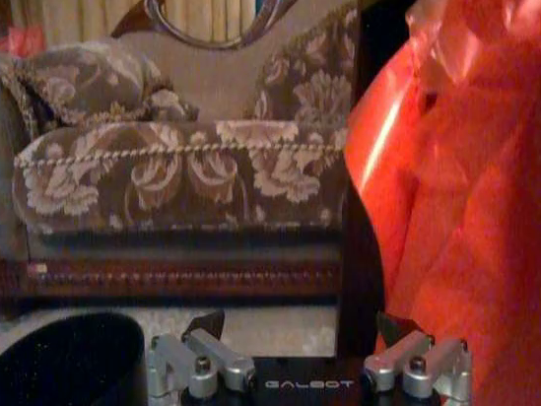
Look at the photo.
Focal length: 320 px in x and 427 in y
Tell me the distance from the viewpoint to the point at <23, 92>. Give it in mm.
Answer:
942 millimetres
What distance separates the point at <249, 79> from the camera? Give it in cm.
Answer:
168.5 centimetres
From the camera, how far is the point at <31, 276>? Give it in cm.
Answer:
98.7 centimetres
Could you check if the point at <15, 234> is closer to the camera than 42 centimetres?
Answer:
no
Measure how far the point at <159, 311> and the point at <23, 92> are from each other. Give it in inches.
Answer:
24.5 inches
